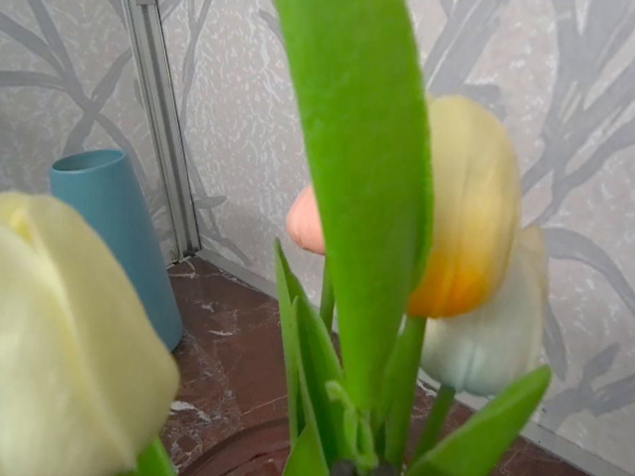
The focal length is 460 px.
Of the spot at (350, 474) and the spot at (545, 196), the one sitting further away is the spot at (545, 196).
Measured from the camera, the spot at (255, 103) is 0.589 m away.
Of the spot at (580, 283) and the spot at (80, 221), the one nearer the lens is the spot at (80, 221).
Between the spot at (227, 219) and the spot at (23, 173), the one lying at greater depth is the spot at (227, 219).
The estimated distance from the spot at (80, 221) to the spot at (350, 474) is 0.062 m.
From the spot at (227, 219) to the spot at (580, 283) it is 0.508 m.
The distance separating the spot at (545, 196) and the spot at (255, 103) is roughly 0.366 m.
